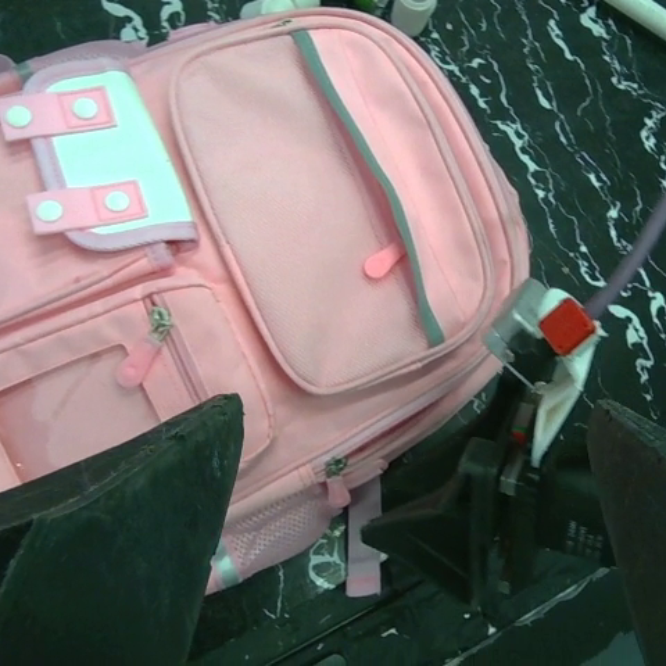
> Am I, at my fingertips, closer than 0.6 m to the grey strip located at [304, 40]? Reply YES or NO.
YES
